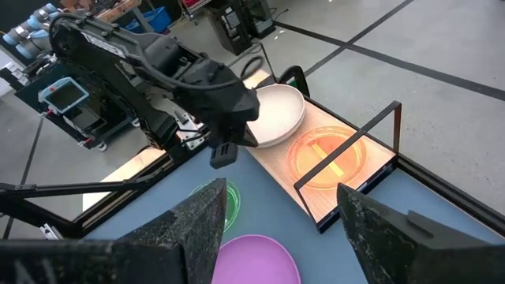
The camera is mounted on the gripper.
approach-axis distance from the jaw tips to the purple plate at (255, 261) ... 273 mm
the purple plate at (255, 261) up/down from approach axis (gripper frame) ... down 318 mm
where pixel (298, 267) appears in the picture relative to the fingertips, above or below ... below
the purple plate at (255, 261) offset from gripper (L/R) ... left 7 mm
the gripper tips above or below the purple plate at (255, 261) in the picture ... above
